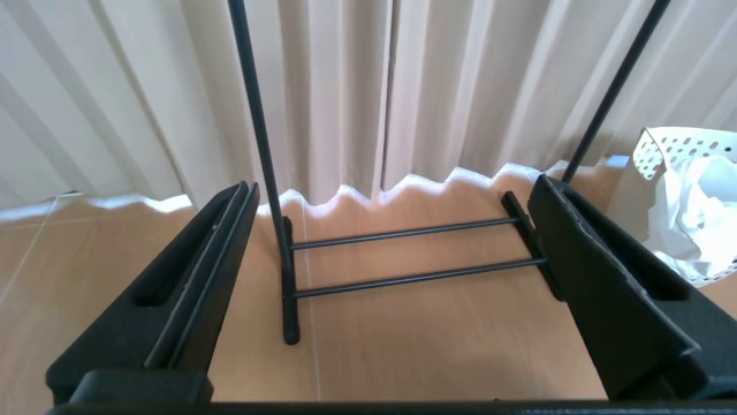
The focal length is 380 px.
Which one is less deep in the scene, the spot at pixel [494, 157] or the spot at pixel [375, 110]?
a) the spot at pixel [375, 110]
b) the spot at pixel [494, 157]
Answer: a
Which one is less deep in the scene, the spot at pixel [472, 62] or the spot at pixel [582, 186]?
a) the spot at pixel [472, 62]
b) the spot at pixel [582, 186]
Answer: a
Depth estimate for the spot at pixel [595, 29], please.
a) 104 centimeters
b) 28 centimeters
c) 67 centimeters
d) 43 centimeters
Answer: a
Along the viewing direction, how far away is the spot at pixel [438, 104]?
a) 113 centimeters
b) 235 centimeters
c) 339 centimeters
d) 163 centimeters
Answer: a
